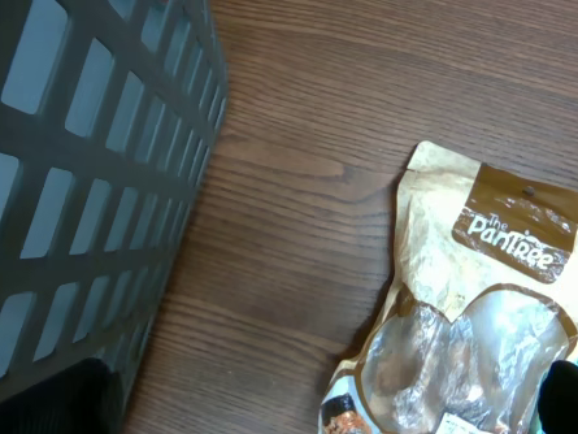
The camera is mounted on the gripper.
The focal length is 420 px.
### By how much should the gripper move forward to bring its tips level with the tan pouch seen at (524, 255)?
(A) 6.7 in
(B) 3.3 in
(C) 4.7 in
A

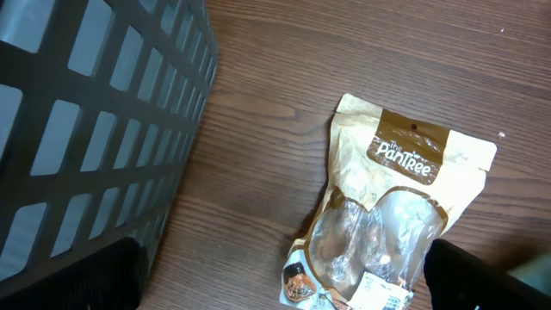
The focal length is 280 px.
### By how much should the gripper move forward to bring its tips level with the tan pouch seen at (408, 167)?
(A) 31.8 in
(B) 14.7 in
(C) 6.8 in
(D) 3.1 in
C

